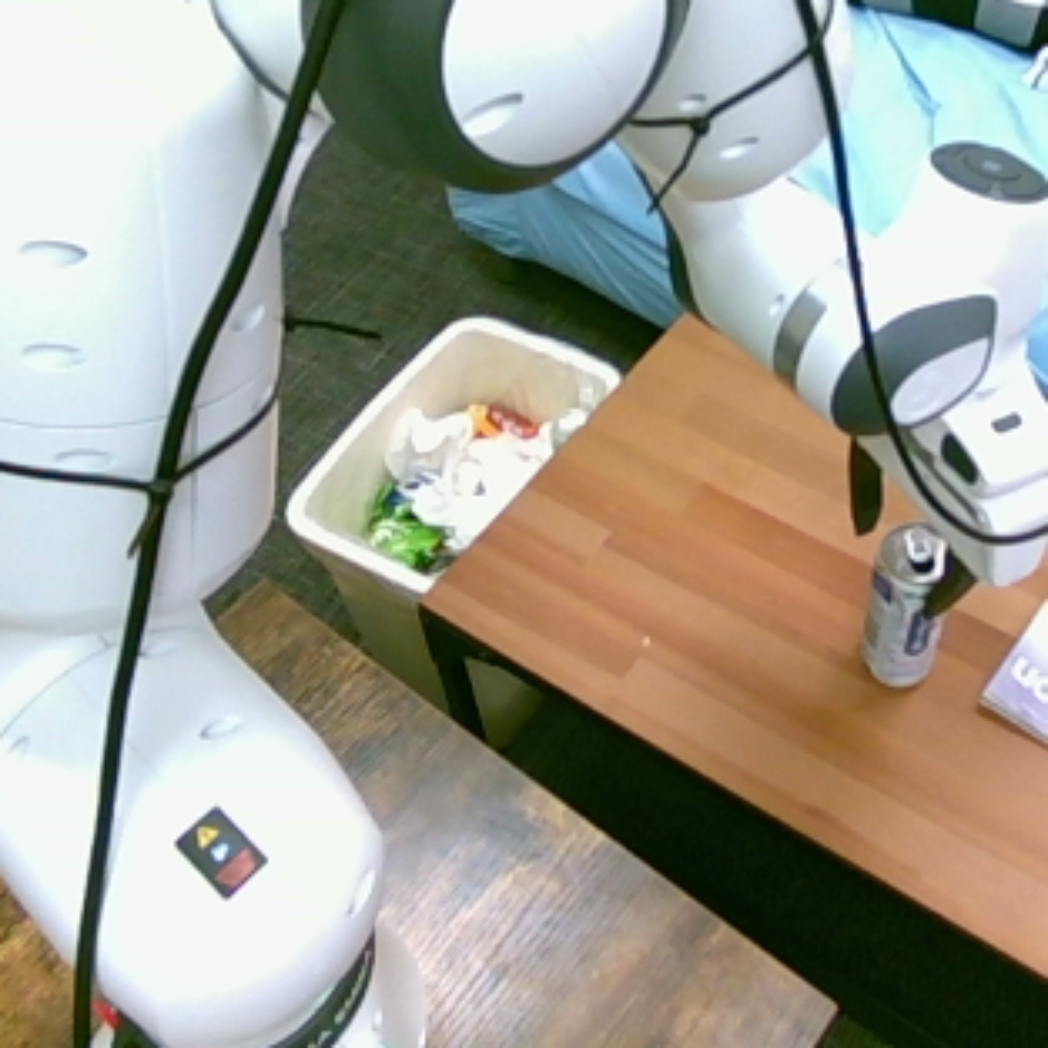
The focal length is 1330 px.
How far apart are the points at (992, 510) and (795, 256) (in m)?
0.201
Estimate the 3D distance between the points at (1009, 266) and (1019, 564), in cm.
20.0
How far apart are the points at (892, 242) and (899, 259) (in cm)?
1.2
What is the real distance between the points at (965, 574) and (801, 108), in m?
0.465
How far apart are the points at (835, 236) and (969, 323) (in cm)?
8.6
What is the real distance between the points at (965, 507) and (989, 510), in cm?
3.7
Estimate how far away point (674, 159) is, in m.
0.511
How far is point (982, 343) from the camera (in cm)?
70.5
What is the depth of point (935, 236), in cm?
69.5
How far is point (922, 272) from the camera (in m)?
0.689
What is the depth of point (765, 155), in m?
0.510
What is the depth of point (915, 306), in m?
0.681
